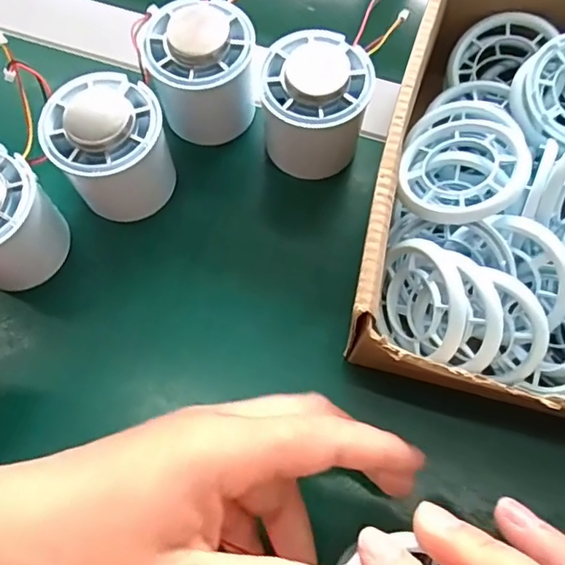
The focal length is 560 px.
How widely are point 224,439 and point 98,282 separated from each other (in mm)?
141

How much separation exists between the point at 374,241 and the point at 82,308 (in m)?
0.156

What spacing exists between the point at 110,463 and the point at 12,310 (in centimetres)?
14.0

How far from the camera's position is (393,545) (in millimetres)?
183

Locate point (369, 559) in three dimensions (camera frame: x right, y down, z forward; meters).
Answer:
(0.028, 0.090, 0.181)

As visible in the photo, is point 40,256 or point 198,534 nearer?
point 198,534

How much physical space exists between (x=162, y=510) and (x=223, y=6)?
0.769 feet

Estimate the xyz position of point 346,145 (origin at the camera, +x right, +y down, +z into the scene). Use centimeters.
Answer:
(3.2, -6.9, 28.3)

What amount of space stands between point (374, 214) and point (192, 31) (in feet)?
0.443

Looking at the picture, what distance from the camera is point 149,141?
253 millimetres

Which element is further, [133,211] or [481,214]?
[133,211]

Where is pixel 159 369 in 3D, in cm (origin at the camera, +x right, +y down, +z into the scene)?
(-6.0, 4.3, 27.2)

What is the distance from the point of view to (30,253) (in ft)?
0.850

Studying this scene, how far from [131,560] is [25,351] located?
0.149 meters

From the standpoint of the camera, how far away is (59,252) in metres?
0.282

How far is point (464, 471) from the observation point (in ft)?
0.846

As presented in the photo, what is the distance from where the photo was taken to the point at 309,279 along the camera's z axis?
0.279 metres

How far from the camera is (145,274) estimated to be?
285 millimetres

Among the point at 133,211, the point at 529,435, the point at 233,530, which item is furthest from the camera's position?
the point at 133,211

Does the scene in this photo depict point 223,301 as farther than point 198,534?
Yes

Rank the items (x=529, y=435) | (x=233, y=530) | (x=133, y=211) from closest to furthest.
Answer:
(x=233, y=530), (x=529, y=435), (x=133, y=211)

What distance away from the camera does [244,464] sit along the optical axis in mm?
180

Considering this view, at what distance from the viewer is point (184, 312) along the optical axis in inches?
11.03
